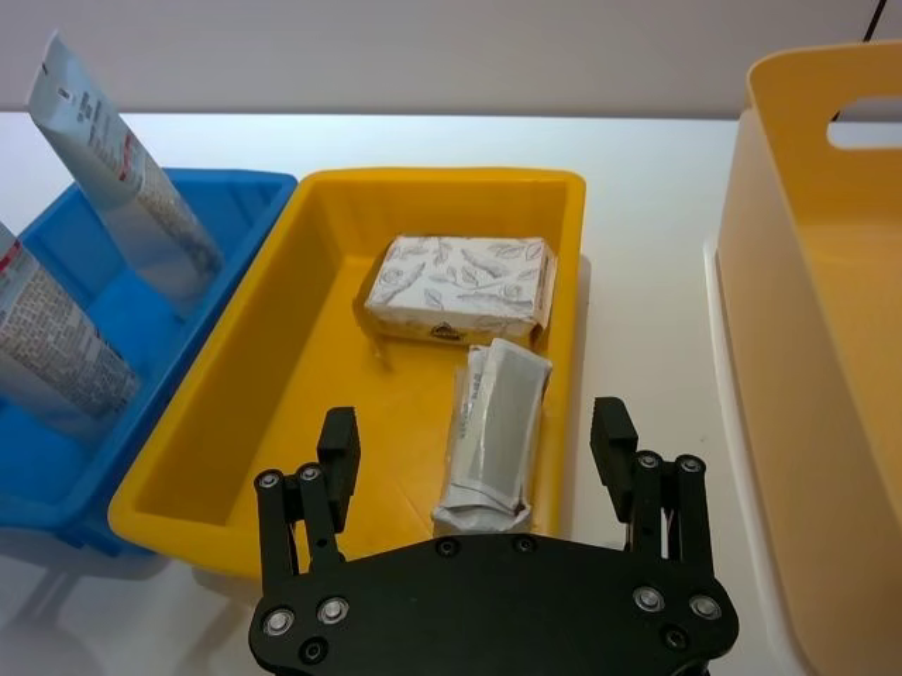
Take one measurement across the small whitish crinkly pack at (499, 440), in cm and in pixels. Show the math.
Real span ≈ 2.6 cm
Edges: (453, 433), (533, 445)
Apparent span = √((533 − 453)² + (445 − 433)²) = 81 px
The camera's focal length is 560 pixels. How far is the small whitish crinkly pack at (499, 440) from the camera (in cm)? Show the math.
Distance from the camera = focal length × real span ÷ apparent span = 560 × 2.6 ÷ 81 = 18.0 cm
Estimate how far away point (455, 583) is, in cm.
11.0
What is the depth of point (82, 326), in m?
0.28
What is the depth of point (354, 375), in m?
0.33
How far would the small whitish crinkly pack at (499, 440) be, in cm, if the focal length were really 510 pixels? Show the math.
Distance from the camera = focal length × real span ÷ apparent span = 510 × 2.6 ÷ 81 = 16.4 cm
